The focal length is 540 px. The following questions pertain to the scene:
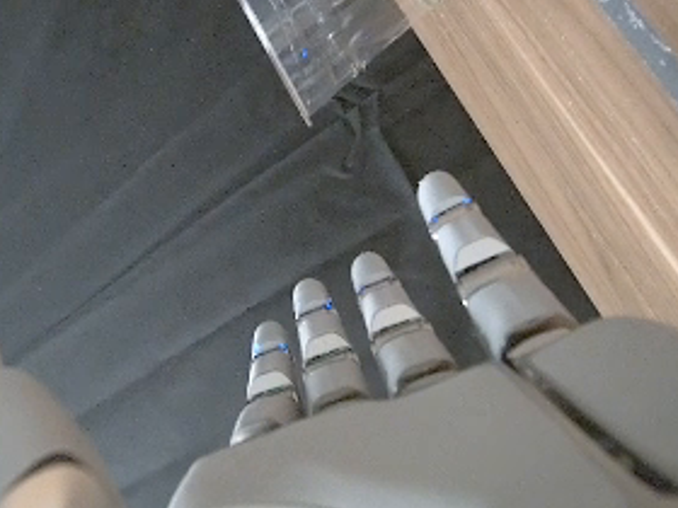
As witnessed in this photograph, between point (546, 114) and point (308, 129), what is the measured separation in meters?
0.243

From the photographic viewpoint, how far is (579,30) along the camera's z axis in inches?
10.62

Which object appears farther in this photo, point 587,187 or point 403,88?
point 403,88

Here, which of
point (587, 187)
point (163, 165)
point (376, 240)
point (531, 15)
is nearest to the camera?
point (531, 15)

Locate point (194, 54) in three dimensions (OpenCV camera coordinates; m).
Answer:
(-0.163, -0.204, 0.583)

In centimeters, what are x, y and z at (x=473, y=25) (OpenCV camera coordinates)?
(8.5, -14.1, 38.7)

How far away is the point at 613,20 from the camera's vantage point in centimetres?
24.4

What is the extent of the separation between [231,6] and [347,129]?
0.637 feet

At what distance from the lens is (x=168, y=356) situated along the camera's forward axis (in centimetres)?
52.9

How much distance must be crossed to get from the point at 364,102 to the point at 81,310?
14.34 inches

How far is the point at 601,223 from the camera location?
37.1 cm

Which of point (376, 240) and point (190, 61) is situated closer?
point (376, 240)

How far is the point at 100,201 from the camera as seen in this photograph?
1.894 ft

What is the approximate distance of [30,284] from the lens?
1.902 feet

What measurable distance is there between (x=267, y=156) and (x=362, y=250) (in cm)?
13.3

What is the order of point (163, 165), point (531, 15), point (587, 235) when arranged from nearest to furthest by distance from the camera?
point (531, 15) < point (587, 235) < point (163, 165)

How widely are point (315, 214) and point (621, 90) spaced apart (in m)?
0.298

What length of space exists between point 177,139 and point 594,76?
16.33 inches

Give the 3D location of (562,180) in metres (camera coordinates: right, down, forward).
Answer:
(0.142, -0.044, 0.390)

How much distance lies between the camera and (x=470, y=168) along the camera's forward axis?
509 mm

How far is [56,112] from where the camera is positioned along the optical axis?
61.5 centimetres

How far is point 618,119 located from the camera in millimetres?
282

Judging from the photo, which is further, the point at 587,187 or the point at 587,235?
the point at 587,235
